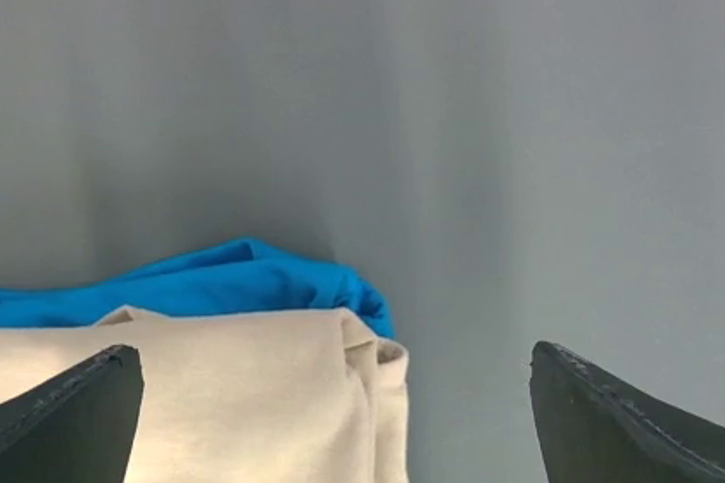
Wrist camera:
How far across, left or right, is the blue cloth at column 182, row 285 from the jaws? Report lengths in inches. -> About 2.0 in left, I think.
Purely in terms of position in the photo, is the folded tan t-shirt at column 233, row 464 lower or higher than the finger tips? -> In the photo, the folded tan t-shirt at column 233, row 464 appears lower than the finger tips.
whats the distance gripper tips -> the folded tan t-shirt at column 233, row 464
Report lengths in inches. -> 2.9 in, roughly.
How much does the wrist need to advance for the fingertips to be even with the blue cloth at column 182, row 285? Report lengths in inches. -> The blue cloth at column 182, row 285: 2.4 in.
